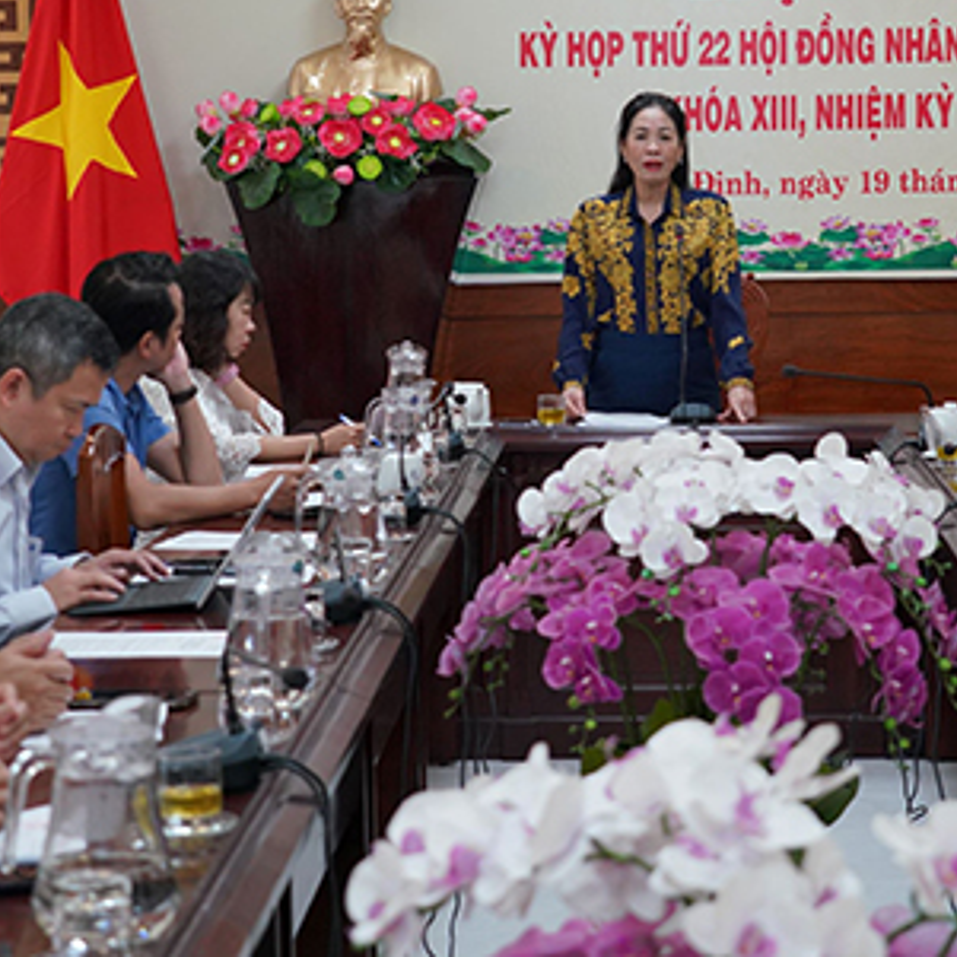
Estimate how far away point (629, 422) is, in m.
5.053
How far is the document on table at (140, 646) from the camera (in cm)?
278.9
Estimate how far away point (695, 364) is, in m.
4.916
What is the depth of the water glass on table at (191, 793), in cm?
194.3
